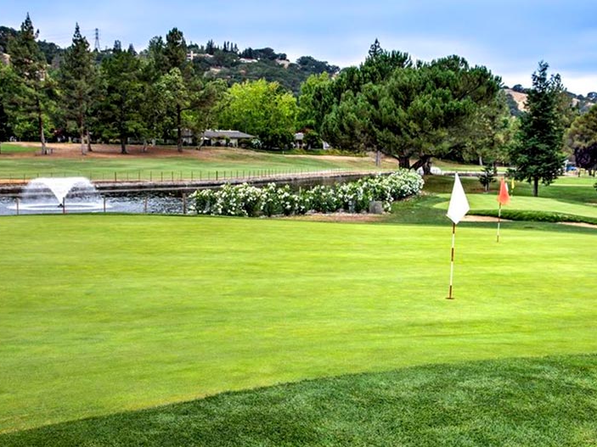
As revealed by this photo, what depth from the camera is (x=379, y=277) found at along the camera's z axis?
46.8ft

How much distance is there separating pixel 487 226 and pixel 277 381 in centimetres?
2914

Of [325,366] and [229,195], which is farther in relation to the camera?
[229,195]

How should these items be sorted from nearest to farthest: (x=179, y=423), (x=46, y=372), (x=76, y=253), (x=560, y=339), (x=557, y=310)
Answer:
(x=179, y=423), (x=46, y=372), (x=560, y=339), (x=557, y=310), (x=76, y=253)

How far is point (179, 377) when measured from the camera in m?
7.17

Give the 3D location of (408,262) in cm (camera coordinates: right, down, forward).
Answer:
(296, 105, 1670)

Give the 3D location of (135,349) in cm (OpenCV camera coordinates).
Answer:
(-223, 172, 851)

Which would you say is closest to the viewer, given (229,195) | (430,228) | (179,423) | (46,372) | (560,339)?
(179,423)

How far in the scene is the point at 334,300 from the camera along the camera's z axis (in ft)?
38.9

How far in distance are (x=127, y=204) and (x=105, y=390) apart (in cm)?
4662

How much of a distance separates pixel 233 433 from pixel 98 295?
739 centimetres

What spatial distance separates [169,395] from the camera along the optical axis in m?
6.54

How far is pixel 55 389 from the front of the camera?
677cm

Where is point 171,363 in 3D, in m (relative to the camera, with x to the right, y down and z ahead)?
(-1.58, 1.75, 7.79)

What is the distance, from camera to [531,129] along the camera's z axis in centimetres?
6468

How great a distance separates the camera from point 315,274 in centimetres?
1467

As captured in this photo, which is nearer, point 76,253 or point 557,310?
point 557,310

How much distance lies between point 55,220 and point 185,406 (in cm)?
2247

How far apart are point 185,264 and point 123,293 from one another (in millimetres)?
3733

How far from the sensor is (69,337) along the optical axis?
9148 millimetres

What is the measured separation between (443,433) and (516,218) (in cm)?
3471

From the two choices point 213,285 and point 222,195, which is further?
point 222,195

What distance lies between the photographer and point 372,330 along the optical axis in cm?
958
